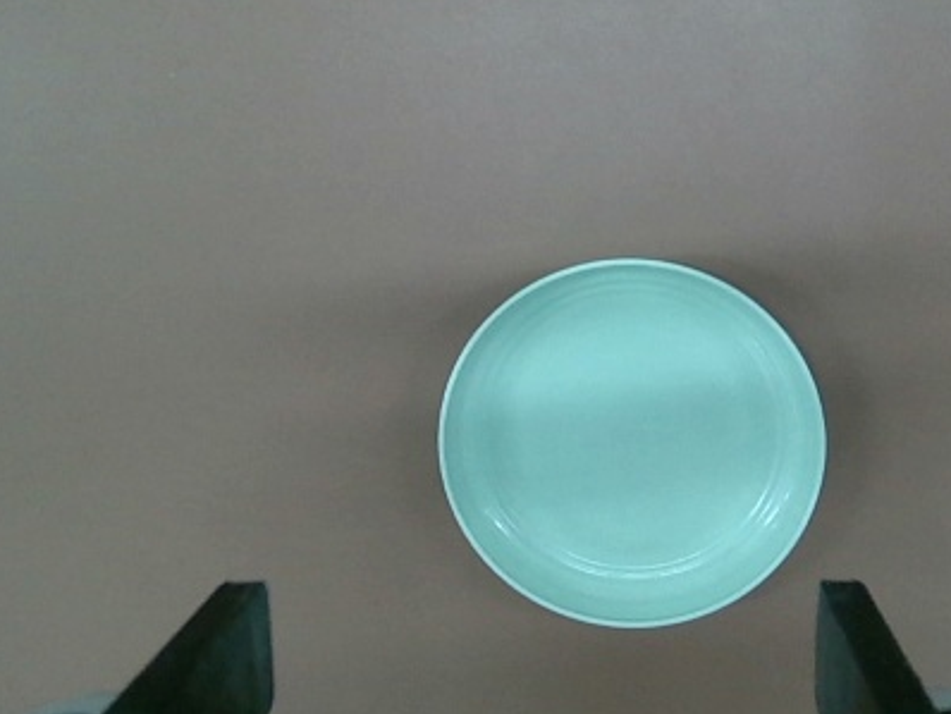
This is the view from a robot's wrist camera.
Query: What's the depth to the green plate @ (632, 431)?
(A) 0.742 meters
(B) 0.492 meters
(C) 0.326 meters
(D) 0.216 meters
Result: (B) 0.492 meters
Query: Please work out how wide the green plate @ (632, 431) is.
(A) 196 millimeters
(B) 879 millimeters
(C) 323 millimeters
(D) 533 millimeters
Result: (A) 196 millimeters
